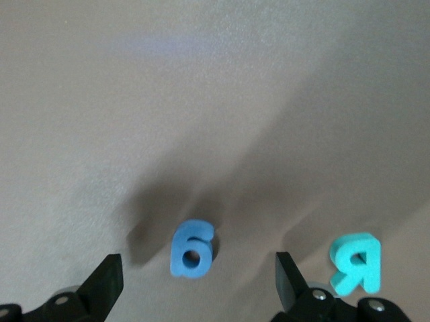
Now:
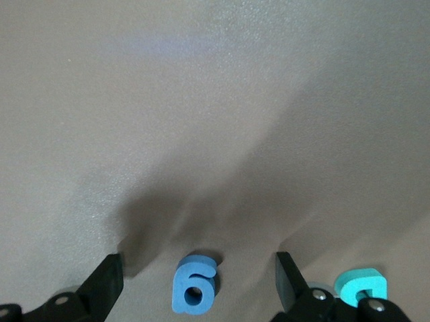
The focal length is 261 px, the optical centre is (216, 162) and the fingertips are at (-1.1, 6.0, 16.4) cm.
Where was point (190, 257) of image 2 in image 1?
[188, 221]
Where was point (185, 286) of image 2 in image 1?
[183, 249]
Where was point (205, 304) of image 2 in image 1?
[202, 267]
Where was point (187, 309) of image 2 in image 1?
[185, 272]
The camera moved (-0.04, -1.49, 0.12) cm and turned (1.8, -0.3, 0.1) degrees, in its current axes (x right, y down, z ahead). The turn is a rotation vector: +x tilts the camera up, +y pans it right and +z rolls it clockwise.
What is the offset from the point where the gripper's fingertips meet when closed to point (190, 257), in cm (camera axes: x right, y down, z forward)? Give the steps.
In image 1: (188, 221)
Lens distortion: small
Without the rotation = (188, 221) rotated by (-1.8, 0.3, -0.1) degrees = (189, 230)
Disparity in y = 230 - 257 = -27 px
Pixels from centre = 230 - 162 = 68 px
Depth = (focal length * move down - pixels from centre * move ahead) / disparity = (261 * (-1.49) - 68 * 0.12) / (-27) = (-388.89 - 8.16) / (-27) = -397.05 / (-27) = 14.7 cm
Right of the camera = (x - centre x) * depth / focal length = (190 - 216) * 14.7 / 261 = -1.5 cm
Down from the camera = (y - centre y) * depth / focal length = (257 - 162) * 14.7 / 261 = 5.4 cm
Offset = (right, down, depth) - fingertips = (-1.5, 5.4, 14.7) - (-1.1, 6.0, 16.4) = (-0.4, -0.6, -1.7) cm
Between the fingers? yes
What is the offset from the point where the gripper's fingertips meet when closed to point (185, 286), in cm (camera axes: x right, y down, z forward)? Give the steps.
In image 1: (183, 249)
Lens distortion: small
Without the rotation = (183, 249) rotated by (-1.8, 0.3, -0.1) degrees = (184, 258)
Disparity in y = 258 - 286 = -28 px
Pixels from centre = 258 - 162 = 96 px
Depth = (focal length * move down - pixels from centre * move ahead) / disparity = (261 * (-1.49) - 96 * 0.12) / (-28) = (-388.89 - 11.52) / (-28) = -400.41 / (-28) = 14.3 cm
Right of the camera = (x - centre x) * depth / focal length = (185 - 216) * 14.3 / 261 = -1.7 cm
Down from the camera = (y - centre y) * depth / focal length = (286 - 162) * 14.3 / 261 = 6.8 cm
Offset = (right, down, depth) - fingertips = (-1.7, 6.8, 14.3) - (-1.1, 6.0, 16.4) = (-0.6, 0.8, -2.1) cm
Between the fingers? yes
